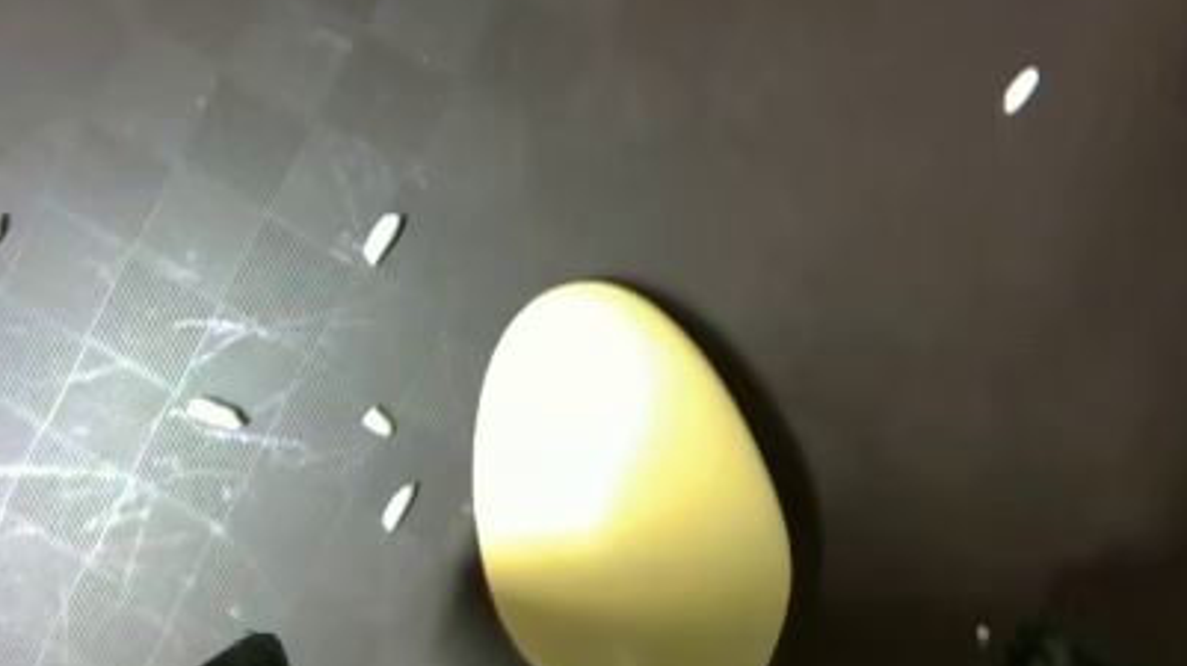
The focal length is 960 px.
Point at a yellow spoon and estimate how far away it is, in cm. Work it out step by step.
Pixel: (631, 534)
Opposite edges: (497, 595), (790, 590)
Size in the image = √((790 - 497)² + (595 - 590)²) = 293 px
Real size ≈ 3.4 cm
Distance = focal length · real size / size in the image = 960 · 3.4 / 293 = 11.1 cm
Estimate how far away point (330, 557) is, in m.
0.119
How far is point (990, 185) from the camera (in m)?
0.111
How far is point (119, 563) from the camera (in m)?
0.120
